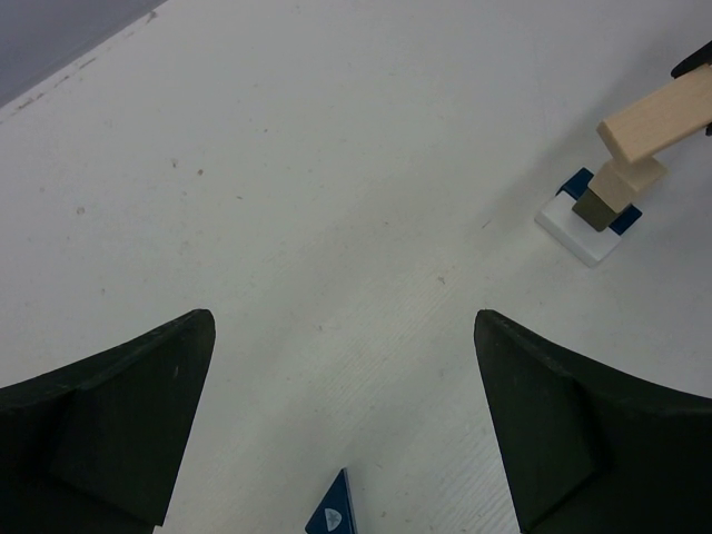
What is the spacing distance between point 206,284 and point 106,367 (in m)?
0.264

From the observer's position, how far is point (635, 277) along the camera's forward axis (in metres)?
0.340

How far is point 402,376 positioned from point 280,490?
11.3 centimetres

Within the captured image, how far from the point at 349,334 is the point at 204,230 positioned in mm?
153

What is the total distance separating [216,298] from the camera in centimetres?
34.3

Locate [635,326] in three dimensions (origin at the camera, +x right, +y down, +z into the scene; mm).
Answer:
(207, 42, 325)

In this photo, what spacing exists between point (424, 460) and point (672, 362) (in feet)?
0.644

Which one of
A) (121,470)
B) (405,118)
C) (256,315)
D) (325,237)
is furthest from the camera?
(405,118)

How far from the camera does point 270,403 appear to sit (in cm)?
31.2

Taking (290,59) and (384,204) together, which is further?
(290,59)

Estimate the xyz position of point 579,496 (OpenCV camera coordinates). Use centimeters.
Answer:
(4.1, 4.3, 8.1)

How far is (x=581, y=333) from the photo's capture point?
0.324 meters

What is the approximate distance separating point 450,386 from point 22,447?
277 mm

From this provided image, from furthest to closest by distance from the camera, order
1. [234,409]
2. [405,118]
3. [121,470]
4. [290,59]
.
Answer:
[290,59] → [405,118] → [234,409] → [121,470]

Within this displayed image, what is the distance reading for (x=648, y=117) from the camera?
9.55 inches

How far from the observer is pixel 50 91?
428mm

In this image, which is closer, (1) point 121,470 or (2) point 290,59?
(1) point 121,470

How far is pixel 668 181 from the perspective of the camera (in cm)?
37.1

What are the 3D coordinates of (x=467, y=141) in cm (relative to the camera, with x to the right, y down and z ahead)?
(9.5, -11.6, 39.2)

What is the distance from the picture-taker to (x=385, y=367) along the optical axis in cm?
31.9

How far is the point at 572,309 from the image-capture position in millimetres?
331

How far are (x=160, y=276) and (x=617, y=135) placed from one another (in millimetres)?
338

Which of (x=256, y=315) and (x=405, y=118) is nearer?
(x=256, y=315)
